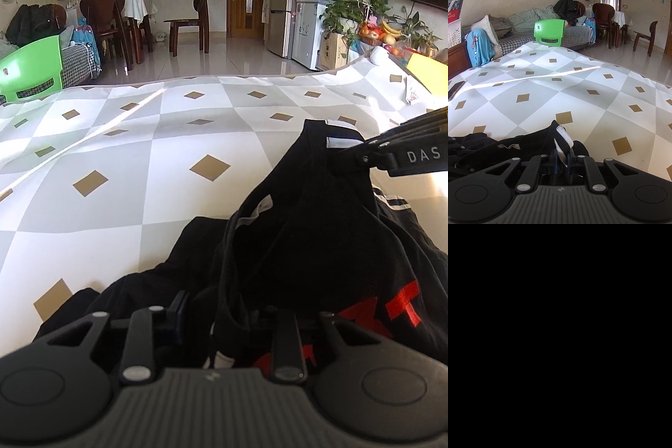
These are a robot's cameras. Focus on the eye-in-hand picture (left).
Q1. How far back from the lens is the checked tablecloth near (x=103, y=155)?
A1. 37.2 cm.

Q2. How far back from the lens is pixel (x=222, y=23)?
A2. 348.0 cm.

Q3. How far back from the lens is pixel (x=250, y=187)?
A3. 31.7 cm.

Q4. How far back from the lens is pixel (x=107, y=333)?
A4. 7.9 cm.

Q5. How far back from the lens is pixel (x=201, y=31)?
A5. 218.4 cm.

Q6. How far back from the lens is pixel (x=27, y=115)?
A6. 55.7 cm.

